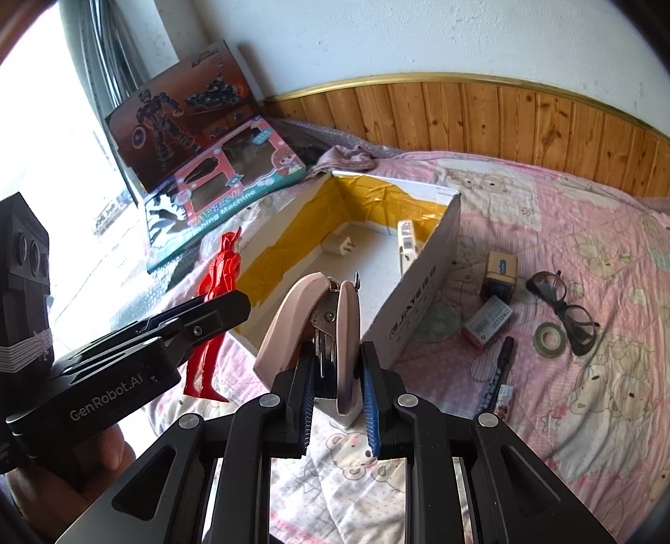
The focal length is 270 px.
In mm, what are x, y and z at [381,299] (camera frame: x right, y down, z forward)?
(67, 39, 380)

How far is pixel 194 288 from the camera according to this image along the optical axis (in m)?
0.485

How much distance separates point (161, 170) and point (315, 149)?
491 millimetres

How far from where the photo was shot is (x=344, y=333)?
0.102 metres

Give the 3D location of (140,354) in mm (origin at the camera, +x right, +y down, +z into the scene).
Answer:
(-65, 27, 68)

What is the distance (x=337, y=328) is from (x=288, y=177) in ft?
1.895

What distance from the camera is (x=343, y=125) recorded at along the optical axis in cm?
69.3

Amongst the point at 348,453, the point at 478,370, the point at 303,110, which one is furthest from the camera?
the point at 303,110

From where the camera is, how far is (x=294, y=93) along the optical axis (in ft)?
2.195

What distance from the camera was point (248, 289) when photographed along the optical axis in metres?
0.383

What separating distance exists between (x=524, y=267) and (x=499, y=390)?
20.6 centimetres

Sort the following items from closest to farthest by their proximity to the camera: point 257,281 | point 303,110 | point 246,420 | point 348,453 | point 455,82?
1. point 246,420
2. point 348,453
3. point 257,281
4. point 455,82
5. point 303,110

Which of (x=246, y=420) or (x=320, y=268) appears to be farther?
(x=320, y=268)

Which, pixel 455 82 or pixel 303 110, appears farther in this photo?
pixel 303 110

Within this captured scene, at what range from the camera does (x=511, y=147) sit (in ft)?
1.608

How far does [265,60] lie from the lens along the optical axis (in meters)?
0.604

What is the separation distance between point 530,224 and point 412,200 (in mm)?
251

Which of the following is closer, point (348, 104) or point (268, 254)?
point (268, 254)

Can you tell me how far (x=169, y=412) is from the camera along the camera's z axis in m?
0.321

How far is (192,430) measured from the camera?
60 mm

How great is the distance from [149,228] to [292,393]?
0.749 m

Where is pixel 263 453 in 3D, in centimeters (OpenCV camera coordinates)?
(-1.9, 4.8, 5.7)

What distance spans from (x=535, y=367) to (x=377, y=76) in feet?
2.251
